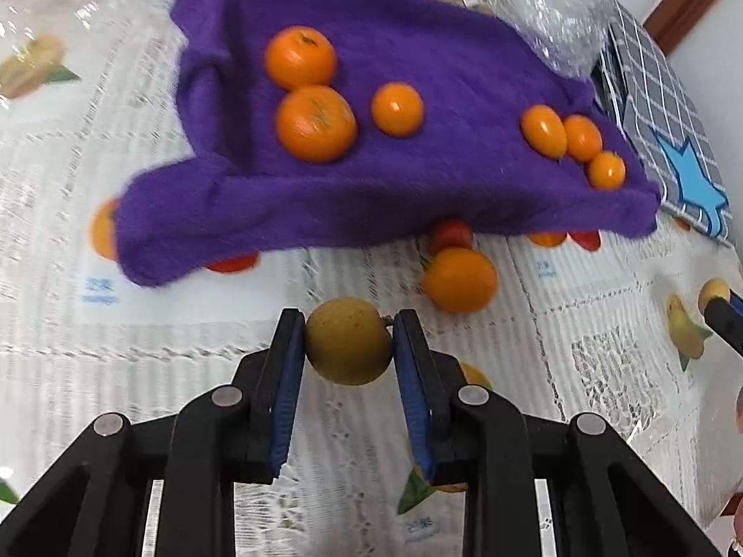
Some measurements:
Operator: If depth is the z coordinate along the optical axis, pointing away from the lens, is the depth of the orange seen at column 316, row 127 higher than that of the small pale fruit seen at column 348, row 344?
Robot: yes
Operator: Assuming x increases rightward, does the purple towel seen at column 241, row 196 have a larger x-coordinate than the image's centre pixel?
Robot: no
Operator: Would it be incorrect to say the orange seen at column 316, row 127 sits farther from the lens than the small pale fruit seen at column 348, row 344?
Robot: no
